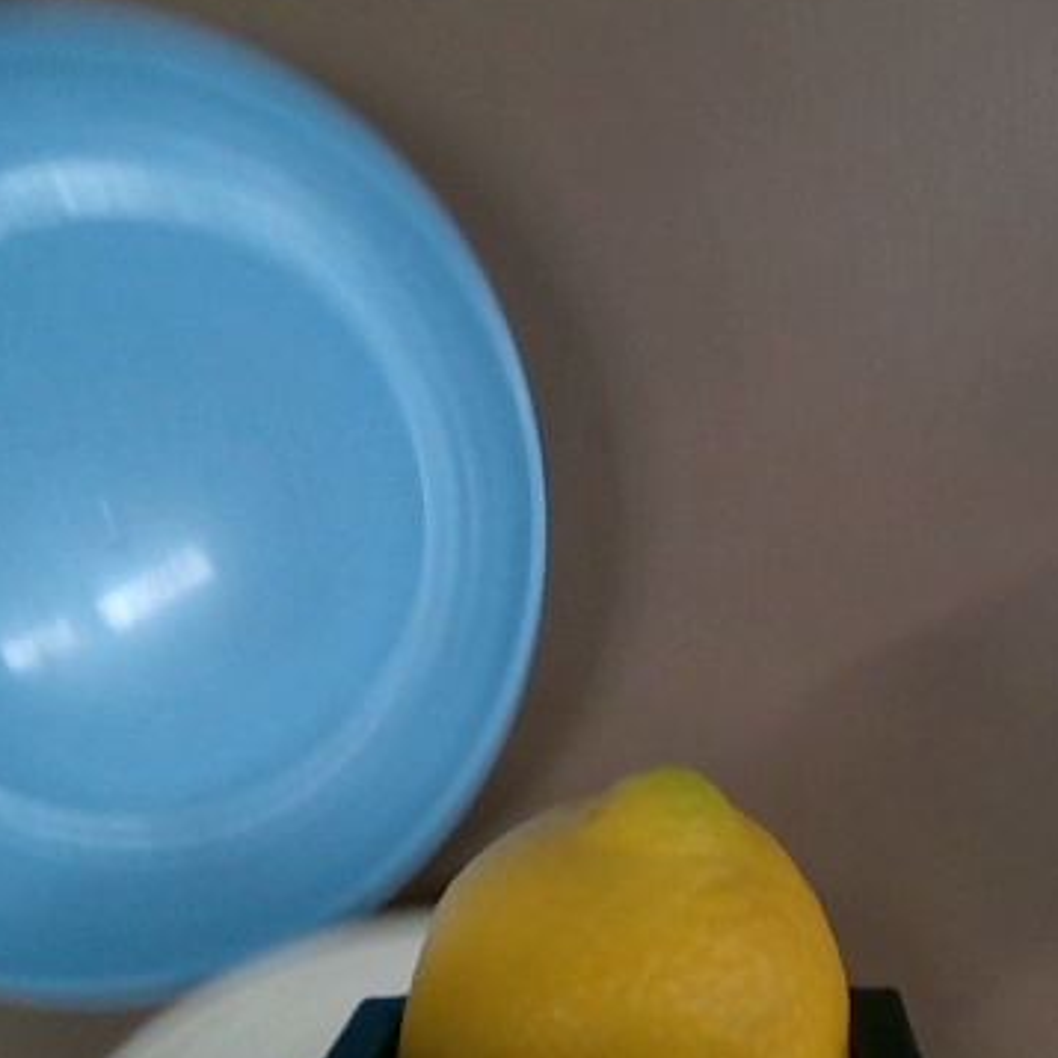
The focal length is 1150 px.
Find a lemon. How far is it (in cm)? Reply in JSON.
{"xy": [617, 1053], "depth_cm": 11.9}
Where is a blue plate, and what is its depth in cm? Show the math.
Location: (120, 502)
Edges: (146, 25), (146, 1000)
Size in the image = 1000 - 25 = 975 px
Actual size ≈ 19.5 cm
Depth = focal length × actual size / size in the image = 1150 × 19.5 / 975 = 23.0 cm
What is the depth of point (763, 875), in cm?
13.8
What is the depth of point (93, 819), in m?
0.245
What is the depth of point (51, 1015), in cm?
26.0
